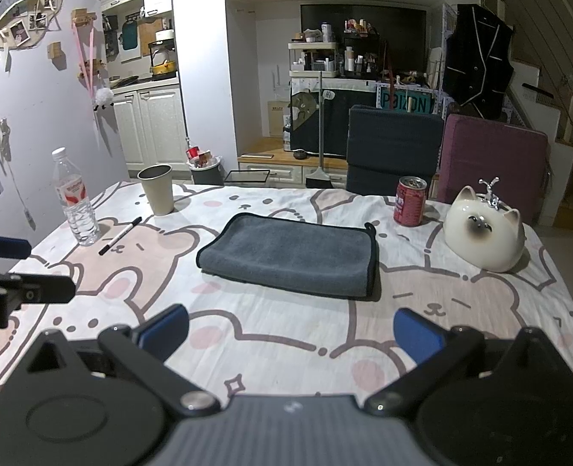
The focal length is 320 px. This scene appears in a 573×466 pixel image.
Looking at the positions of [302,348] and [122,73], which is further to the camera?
[122,73]

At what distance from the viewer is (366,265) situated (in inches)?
19.83

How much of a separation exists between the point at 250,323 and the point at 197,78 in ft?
7.130

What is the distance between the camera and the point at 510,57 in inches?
55.31

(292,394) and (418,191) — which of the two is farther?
(418,191)

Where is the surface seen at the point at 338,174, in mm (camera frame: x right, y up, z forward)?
(359, 407, 2170)

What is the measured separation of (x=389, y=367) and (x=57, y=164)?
0.697 metres

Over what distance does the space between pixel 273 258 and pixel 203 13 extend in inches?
82.72

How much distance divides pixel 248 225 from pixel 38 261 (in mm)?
511

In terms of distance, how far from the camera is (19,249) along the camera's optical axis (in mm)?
209

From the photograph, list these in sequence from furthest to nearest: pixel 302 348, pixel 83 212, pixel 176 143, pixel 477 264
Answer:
pixel 176 143 > pixel 83 212 > pixel 477 264 > pixel 302 348

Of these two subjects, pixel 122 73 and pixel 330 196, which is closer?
pixel 330 196

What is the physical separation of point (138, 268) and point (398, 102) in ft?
6.197

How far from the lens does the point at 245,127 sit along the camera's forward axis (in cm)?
245.3

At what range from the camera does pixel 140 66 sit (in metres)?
2.573

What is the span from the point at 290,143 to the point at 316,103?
39.3 centimetres

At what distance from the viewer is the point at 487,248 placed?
48.2 cm

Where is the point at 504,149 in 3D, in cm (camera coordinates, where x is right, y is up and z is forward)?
(132.2, 51.1, 155.4)

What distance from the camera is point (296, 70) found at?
2.005 metres

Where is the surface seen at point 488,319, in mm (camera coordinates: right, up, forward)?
(314, -134, 409)

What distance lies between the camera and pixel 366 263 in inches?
20.38

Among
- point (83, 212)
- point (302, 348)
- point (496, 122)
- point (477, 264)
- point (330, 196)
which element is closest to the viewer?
point (302, 348)

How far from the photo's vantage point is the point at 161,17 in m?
2.109
